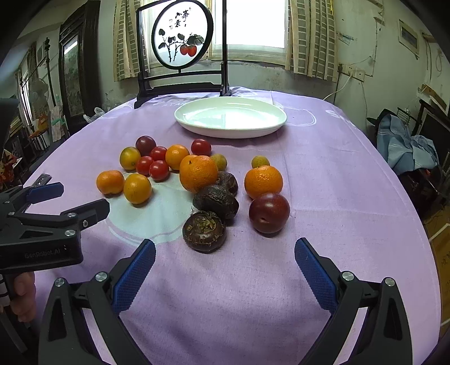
Q: From the camera's view, a person staring at the red tomato at (158, 170) hears 'look at the orange at (261, 180)'. Which way do they turn, right or left?
A: Right.
Q: If depth keying removed only the more distant of the red tomato at (158, 170) and the dark brown rough fruit at (204, 230), would the dark brown rough fruit at (204, 230) disappear from the picture?
A: No.
